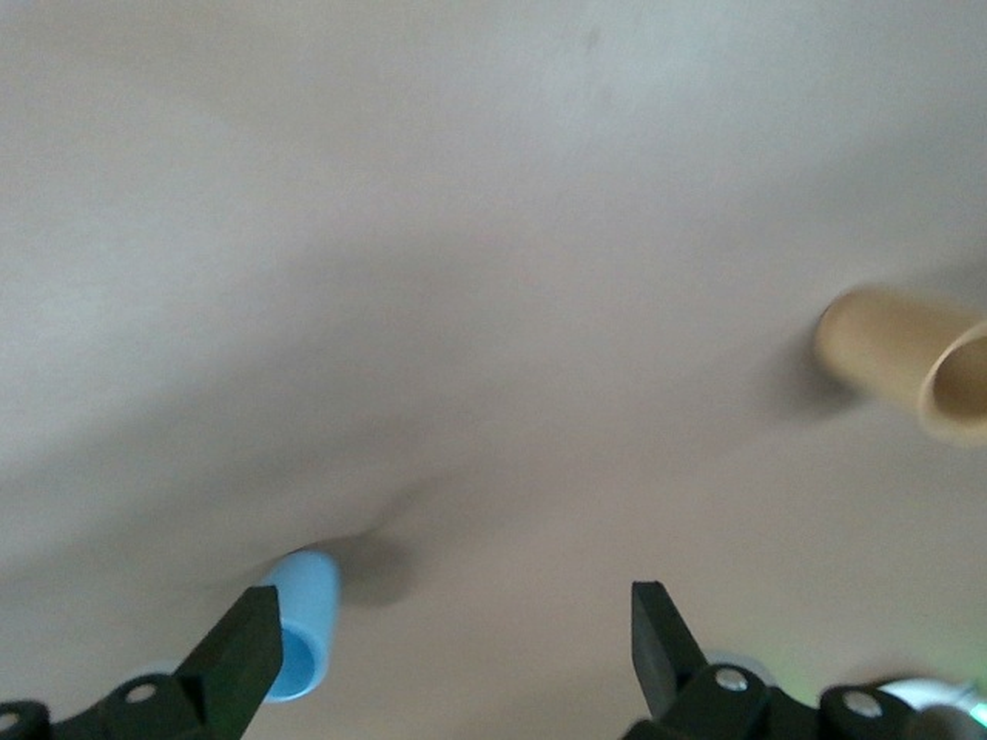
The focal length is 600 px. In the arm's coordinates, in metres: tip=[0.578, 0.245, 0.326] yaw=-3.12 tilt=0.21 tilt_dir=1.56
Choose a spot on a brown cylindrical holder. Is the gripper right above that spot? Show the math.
Brown cylindrical holder: pixel (913, 350)
Spot straight below the gripper: (481, 314)
Error right in the picture: about 0.282 m
Error up in the picture: about -0.003 m
Picture right, in the arm's axes = (cos(yaw), sin(yaw)) = (cos(-3.12), sin(-3.12)) = (-1.000, -0.022)
Picture up, in the arm's axes = (-sin(yaw), cos(yaw)) = (0.022, -1.000)
Move = error right * picture right + error up * picture up = 0.282 * (-1.000, -0.022) + (-0.003) * (0.022, -1.000) = (-0.282, -0.003) m
Target = tip + move = (0.578, 0.245) + (-0.282, -0.003) = (0.296, 0.242) m
Distance to move = sqrt((-0.282)^2 + (-0.003)^2) = 0.282 m
Lined up (within 0.02 m)? 0.282 >= 0.02, so no
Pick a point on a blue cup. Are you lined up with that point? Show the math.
Blue cup: pixel (306, 577)
Spot straight below the gripper: (481, 314)
Error right in the picture: about -0.150 m
Error up in the picture: about -0.214 m
Picture right, in the arm's axes = (cos(yaw), sin(yaw)) = (cos(-3.12), sin(-3.12)) = (-1.000, -0.022)
Picture up, in the arm's axes = (-sin(yaw), cos(yaw)) = (0.022, -1.000)
Move = error right * picture right + error up * picture up = -0.150 * (-1.000, -0.022) + (-0.214) * (0.022, -1.000) = (0.145, 0.217) m
Target = tip + move = (0.578, 0.245) + (0.145, 0.217) = (0.723, 0.462) m
Distance to move = sqrt(0.145^2 + 0.217^2) = 0.261 m
Lined up (within 0.02 m)? 0.261 >= 0.02, so no
